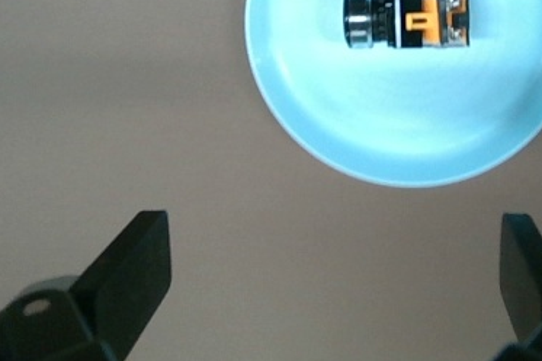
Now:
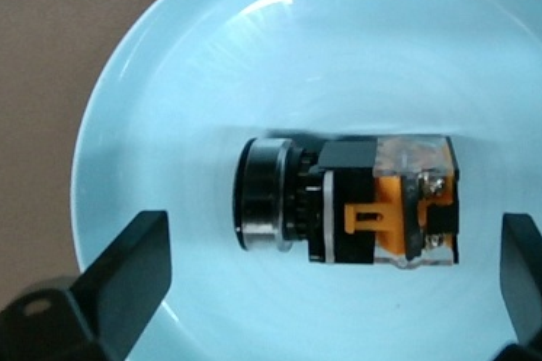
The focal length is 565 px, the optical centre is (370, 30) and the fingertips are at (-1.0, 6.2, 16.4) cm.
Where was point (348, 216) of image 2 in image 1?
[408, 21]
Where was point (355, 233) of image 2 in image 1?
[412, 30]
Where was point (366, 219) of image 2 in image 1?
[418, 22]
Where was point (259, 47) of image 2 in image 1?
out of view
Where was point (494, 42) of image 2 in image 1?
out of view
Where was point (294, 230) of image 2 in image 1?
[378, 33]
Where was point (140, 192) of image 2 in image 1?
[284, 23]
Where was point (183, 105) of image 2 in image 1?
out of view
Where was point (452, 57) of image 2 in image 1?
out of view
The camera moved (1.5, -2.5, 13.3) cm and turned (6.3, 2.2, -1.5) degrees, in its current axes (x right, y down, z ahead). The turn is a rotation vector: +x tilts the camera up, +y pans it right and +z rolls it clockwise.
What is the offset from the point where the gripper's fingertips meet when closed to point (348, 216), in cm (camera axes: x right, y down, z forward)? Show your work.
Same point in image 1: (408, 21)
Lens distortion: small
Corrected for the turn = (408, 21) rotated by (-6.3, -2.2, 1.5) degrees = (386, 84)
Parallax in y = 84 - 216 = -132 px
Pixels from centre = 84 - 30 = 54 px
Depth = (focal length * move down - pixels from centre * move ahead) / parallax = (565 * (-2.5) - 54 * 13.3) / (-132) = (-1412.5 - 718.2) / (-132) = -2130.7 / (-132) = 16.1 cm
Right of the camera = (x - centre x) * depth / focal length = (348 - 370) * 16.1 / 565 = -0.6 cm
Down from the camera = (y - centre y) * depth / focal length = (216 - 30) * 16.1 / 565 = 5.3 cm
From the fingertips = (right, down, depth) - fingertips = (-0.6, 5.3, 16.1) - (-1.0, 6.2, 16.4) = (0.4, -0.9, -0.3) cm
Between the fingers? yes
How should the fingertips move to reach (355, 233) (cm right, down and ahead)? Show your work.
Same point in image 1: (412, 30)
Lens distortion: small
Corrected for the turn = (412, 30) rotated by (-6.3, -2.2, 1.5) degrees = (390, 93)
Parallax in y = 93 - 233 = -140 px
Pixels from centre = 93 - 30 = 63 px
Depth = (focal length * move down - pixels from centre * move ahead) / parallax = (565 * (-2.5) - 63 * 13.3) / (-140) = (-1412.5 - 837.9) / (-140) = -2250.4 / (-140) = 16.1 cm
Right of the camera = (x - centre x) * depth / focal length = (355 - 370) * 16.1 / 565 = -0.4 cm
Down from the camera = (y - centre y) * depth / focal length = (233 - 30) * 16.1 / 565 = 5.8 cm
From the fingertips = (right, down, depth) - fingertips = (-0.4, 5.8, 16.1) - (-1.0, 6.2, 16.4) = (0.6, -0.4, -0.3) cm
Between the fingers? yes
